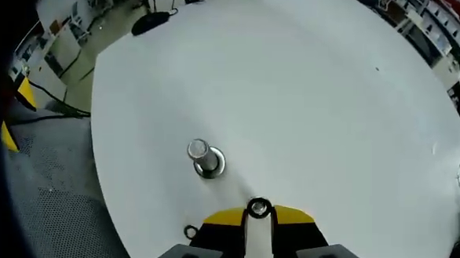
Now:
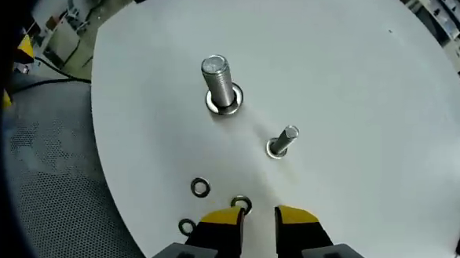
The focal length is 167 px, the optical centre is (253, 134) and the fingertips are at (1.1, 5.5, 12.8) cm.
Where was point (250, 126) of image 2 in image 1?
[235, 186]
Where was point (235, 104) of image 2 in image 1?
[219, 169]
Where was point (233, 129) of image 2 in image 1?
[219, 190]
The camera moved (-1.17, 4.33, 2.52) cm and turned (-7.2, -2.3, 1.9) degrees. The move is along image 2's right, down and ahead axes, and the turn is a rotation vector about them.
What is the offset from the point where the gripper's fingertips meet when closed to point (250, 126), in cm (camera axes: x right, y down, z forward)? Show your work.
Match in image 1: (235, 186)
Lens distortion: small
Without the rotation = (235, 186) rotated by (7.2, 2.3, -1.9) degrees = (244, 164)
Parallax in y = 164 - 126 = 38 px
Pixels from centre = 164 - 134 = 30 px
Depth = (focal length * move down - pixels from centre * move ahead) / parallax = (167 * 4.33 - 30 * 2.52) / 38 = (723.11 - 75.6) / 38 = 647.51 / 38 = 17.0 cm
Right of the camera = (x - centre x) * depth / focal length = (250 - 253) * 17.0 / 167 = -0.3 cm
Down from the camera = (y - centre y) * depth / focal length = (126 - 134) * 17.0 / 167 = -0.8 cm
From the fingertips = (right, down, depth) - fingertips = (-0.3, -0.8, 17.0) - (1.1, 5.5, 12.8) = (-1.4, -6.3, 4.2) cm
Would the fingertips close on that exact spot? no
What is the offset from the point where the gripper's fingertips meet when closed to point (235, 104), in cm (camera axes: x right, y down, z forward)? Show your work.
Match in image 1: (219, 169)
Lens distortion: small
Without the rotation = (219, 169) rotated by (7.2, 2.3, -1.9) degrees = (227, 148)
Parallax in y = 148 - 104 = 44 px
Pixels from centre = 148 - 134 = 14 px
Depth = (focal length * move down - pixels from centre * move ahead) / parallax = (167 * 4.33 - 14 * 2.52) / 44 = (723.11 - 35.28) / 44 = 687.83 / 44 = 15.6 cm
Right of the camera = (x - centre x) * depth / focal length = (235 - 253) * 15.6 / 167 = -1.7 cm
Down from the camera = (y - centre y) * depth / focal length = (104 - 134) * 15.6 / 167 = -2.8 cm
From the fingertips = (right, down, depth) - fingertips = (-1.7, -2.8, 15.6) - (1.1, 5.5, 12.8) = (-2.8, -8.3, 2.8) cm
Would the fingertips close on that exact spot? no
